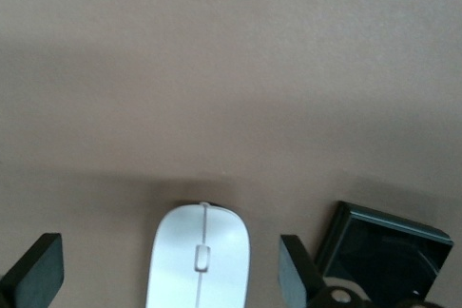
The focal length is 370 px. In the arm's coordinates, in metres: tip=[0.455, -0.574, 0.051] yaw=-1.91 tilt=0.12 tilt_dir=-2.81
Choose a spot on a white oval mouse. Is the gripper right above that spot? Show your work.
White oval mouse: pixel (201, 258)
Where the gripper would land: (170, 223)
Gap right in the picture ≈ 0.016 m
Gap up in the picture ≈ -0.018 m
Picture right, in the arm's axes = (cos(yaw), sin(yaw)) = (cos(-1.91), sin(-1.91)) = (-0.333, -0.943)
Picture up, in the arm's axes = (-sin(yaw), cos(yaw)) = (0.943, -0.333)
Move = gap right × picture right + gap up × picture up = 0.016 × (-0.333, -0.943) + (-0.018) × (0.943, -0.333) = (-0.022, -0.009) m
New position = tip + move = (0.455, -0.574) + (-0.022, -0.009) = (0.433, -0.583) m
Length of the move = √((-0.022)² + (-0.009)²) = 0.024 m
Lined up (within 0.02 m)? 0.024 ≥ 0.02, so no
